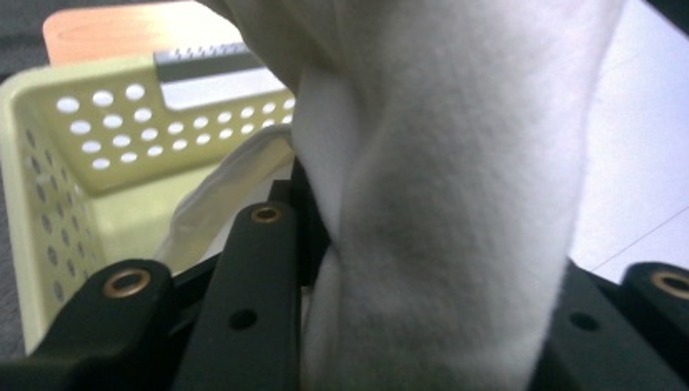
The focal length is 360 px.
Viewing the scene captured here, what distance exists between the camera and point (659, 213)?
1.093 feet

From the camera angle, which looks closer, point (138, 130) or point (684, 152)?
point (138, 130)

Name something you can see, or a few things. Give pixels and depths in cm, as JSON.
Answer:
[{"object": "perforated basket", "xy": [45, 188], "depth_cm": 15.6}]

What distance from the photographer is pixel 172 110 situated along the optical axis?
202 mm

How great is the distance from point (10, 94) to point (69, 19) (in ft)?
0.691

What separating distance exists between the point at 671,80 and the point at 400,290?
0.633 m

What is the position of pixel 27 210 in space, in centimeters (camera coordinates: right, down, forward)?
(-12.1, 0.6, 13.4)

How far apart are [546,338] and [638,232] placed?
34.3 cm

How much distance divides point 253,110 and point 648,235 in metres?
0.345

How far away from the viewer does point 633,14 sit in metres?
0.579

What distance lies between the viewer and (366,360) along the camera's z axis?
0.057 metres

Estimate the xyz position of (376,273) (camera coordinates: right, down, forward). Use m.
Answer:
(0.005, 0.012, 0.057)

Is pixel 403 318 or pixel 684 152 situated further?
pixel 684 152

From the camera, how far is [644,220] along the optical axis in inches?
12.72

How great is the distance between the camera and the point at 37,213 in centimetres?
14.2

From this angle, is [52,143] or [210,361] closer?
[210,361]

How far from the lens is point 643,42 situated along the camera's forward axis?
53.0 centimetres

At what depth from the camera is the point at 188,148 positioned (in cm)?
23.1
